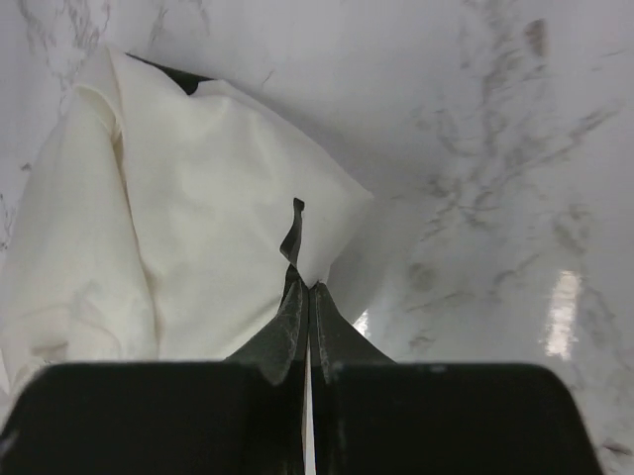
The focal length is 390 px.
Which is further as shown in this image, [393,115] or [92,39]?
[92,39]

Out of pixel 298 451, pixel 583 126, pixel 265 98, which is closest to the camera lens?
pixel 298 451

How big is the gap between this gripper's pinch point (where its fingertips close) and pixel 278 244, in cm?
5.0

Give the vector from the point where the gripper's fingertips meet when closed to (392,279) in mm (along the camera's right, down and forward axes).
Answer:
(38, -2, 32)

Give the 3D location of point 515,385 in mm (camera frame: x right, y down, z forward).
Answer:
(17, 12, 32)

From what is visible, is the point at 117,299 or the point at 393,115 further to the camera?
the point at 117,299

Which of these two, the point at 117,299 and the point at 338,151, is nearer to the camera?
the point at 338,151

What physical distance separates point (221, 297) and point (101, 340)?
101 millimetres

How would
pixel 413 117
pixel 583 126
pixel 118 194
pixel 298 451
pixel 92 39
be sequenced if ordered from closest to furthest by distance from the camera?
pixel 298 451 → pixel 583 126 → pixel 413 117 → pixel 118 194 → pixel 92 39

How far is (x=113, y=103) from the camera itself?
226mm

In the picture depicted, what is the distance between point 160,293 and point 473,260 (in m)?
0.174

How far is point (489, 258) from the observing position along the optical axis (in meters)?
0.161

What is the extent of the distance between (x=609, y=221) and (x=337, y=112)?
4.79 inches

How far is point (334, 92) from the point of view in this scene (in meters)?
0.188

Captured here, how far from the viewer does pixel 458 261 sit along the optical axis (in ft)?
0.549

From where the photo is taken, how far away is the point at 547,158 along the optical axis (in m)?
0.150

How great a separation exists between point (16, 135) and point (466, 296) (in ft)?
1.183

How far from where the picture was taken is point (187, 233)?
22.1 cm

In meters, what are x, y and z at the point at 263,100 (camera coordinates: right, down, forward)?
(-0.028, -0.074, 0.206)

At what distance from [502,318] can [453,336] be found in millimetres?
22

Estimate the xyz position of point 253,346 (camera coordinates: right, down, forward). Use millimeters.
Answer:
(-14, 24, 86)

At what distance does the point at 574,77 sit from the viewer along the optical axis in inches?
5.68

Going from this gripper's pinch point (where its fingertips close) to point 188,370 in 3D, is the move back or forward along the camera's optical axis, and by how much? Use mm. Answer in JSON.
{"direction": "back", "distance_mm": 115}

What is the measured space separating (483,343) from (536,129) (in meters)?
0.090

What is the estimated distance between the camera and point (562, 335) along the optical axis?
0.496ft

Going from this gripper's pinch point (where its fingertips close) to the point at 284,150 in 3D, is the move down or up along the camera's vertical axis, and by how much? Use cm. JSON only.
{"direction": "up", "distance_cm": 6.3}

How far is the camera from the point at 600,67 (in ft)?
0.461
